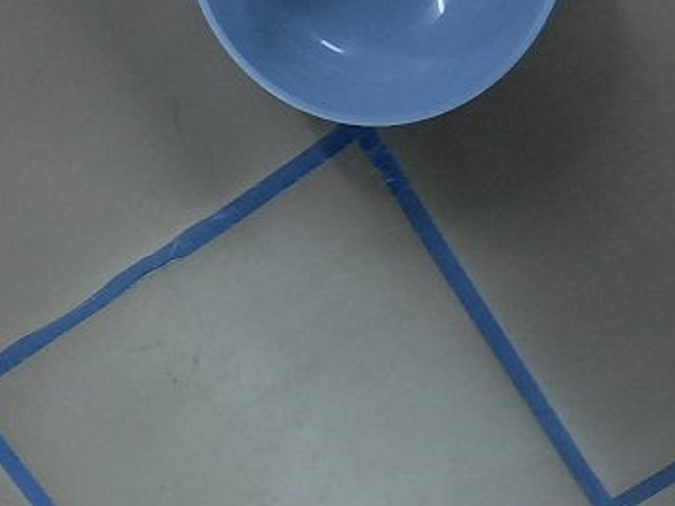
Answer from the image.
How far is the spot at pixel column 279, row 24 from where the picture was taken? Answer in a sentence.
The spot at pixel column 279, row 24 lies at roughly 408 mm from the camera.
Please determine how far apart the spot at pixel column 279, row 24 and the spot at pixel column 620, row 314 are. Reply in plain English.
Straight-line distance, the spot at pixel column 279, row 24 to the spot at pixel column 620, row 314: 216 mm.
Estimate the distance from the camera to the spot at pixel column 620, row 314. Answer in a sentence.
The range from the camera to the spot at pixel column 620, row 314 is 449 mm.
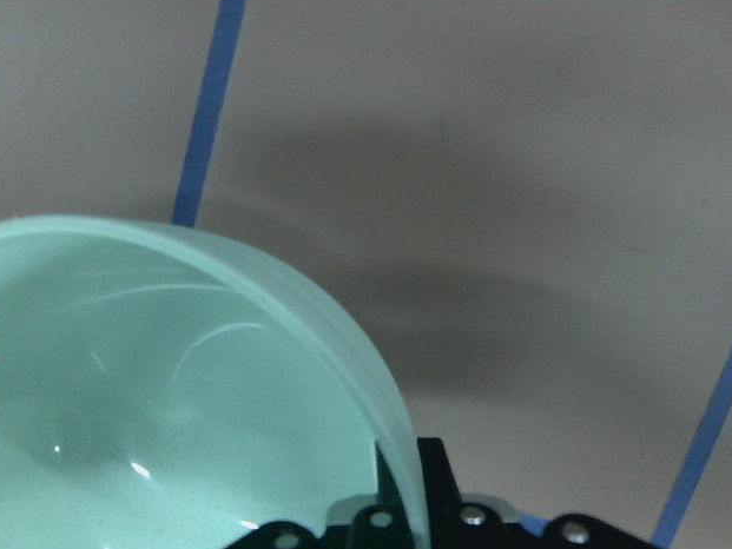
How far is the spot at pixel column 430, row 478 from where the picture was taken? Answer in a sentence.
The spot at pixel column 430, row 478 lies at roughly 133 mm from the camera.
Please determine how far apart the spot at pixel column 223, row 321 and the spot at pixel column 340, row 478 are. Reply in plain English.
Straight-line distance, the spot at pixel column 223, row 321 to the spot at pixel column 340, row 478: 65 mm.
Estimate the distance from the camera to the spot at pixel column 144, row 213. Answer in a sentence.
The range from the camera to the spot at pixel column 144, row 213 is 220 mm.
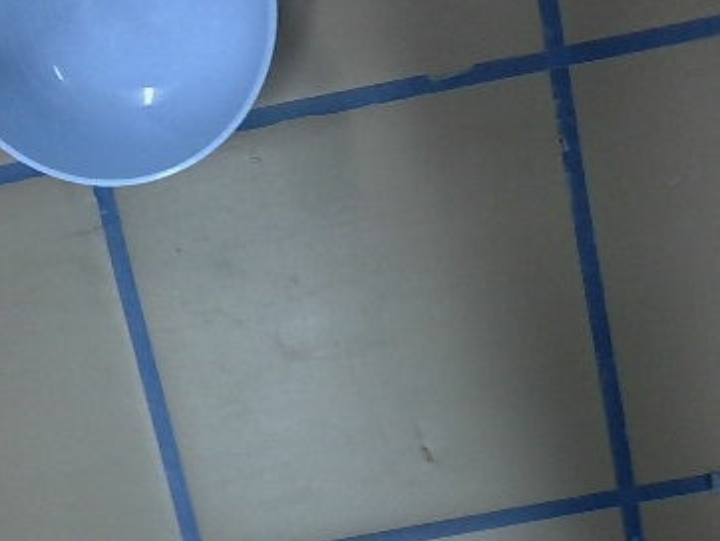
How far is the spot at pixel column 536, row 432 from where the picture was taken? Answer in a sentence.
The spot at pixel column 536, row 432 lies at roughly 498 mm from the camera.
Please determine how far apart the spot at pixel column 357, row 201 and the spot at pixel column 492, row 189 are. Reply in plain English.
Straight-line distance, the spot at pixel column 357, row 201 to the spot at pixel column 492, row 189: 69 mm.
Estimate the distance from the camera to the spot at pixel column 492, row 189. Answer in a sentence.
The range from the camera to the spot at pixel column 492, row 189 is 474 mm.
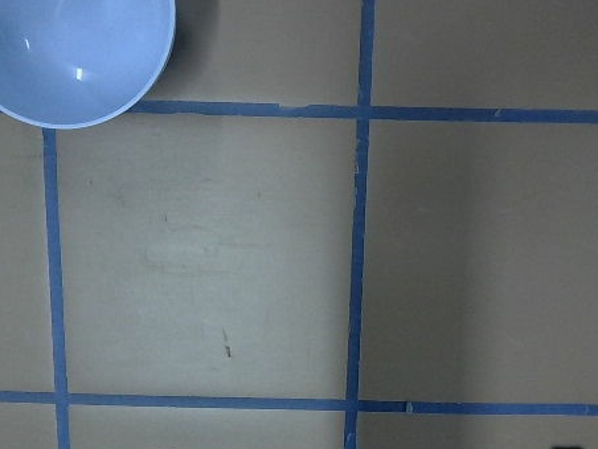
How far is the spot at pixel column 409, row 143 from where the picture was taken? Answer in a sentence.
The spot at pixel column 409, row 143 lies at roughly 469 mm from the camera.
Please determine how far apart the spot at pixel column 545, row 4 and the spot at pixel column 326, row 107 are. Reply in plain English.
Straight-line distance, the spot at pixel column 545, row 4 to the spot at pixel column 326, row 107: 176 mm.
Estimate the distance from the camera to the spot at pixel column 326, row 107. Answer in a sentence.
The range from the camera to the spot at pixel column 326, row 107 is 466 mm.
